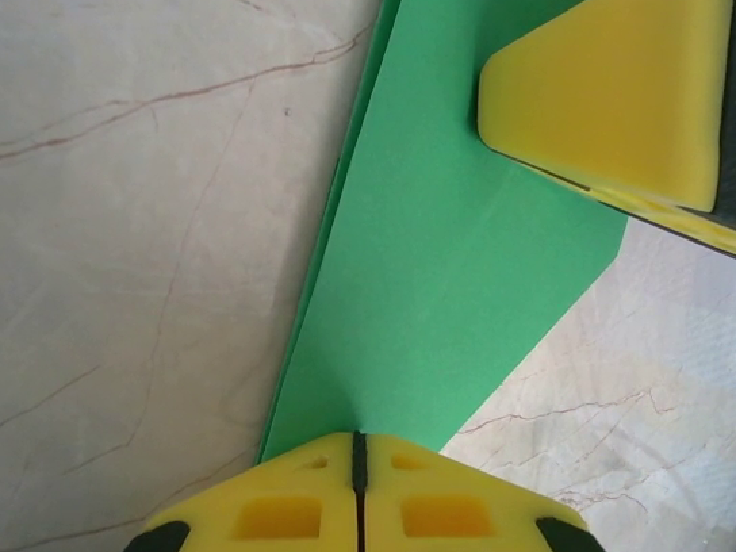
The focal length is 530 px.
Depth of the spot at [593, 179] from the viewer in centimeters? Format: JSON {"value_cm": 8}
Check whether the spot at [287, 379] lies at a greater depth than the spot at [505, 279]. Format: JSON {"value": false}
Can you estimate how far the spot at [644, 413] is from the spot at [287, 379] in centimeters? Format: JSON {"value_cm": 15}
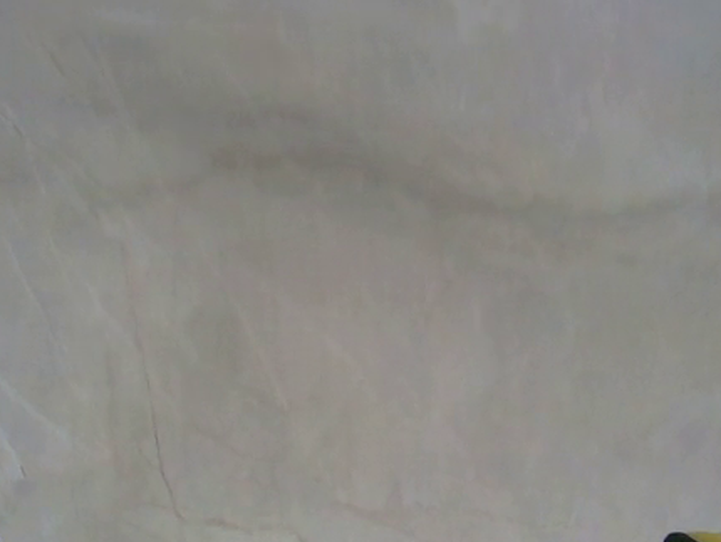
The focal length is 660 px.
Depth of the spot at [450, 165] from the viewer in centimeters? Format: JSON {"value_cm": 23}
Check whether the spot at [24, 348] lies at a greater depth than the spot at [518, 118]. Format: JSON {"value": false}
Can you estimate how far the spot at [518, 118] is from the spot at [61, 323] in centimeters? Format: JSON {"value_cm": 17}
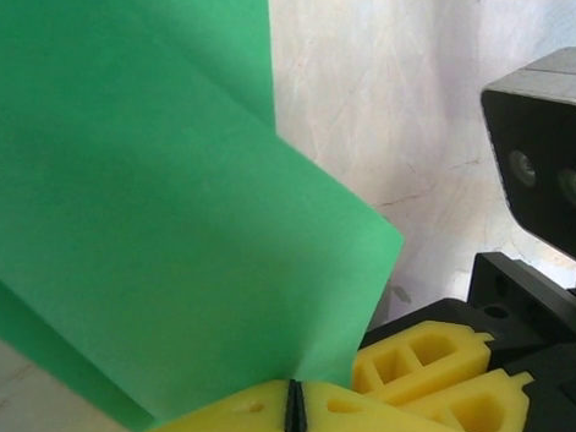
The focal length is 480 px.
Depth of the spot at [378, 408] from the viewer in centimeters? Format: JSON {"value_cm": 8}
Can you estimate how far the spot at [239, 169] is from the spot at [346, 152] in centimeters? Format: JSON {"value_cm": 4}
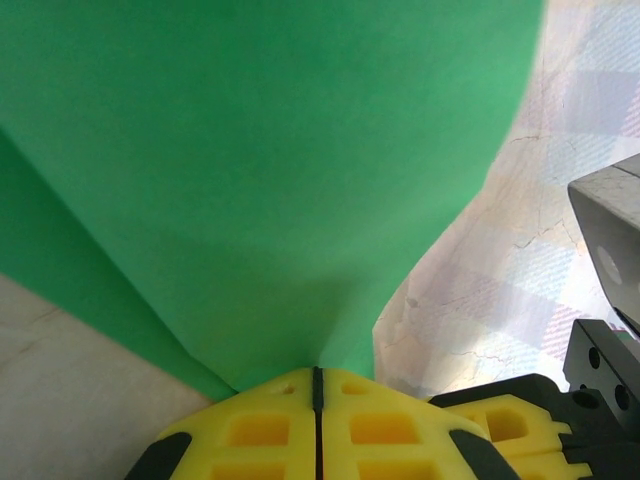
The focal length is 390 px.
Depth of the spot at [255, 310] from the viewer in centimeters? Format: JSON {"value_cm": 8}
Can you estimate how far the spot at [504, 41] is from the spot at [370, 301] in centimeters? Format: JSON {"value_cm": 8}
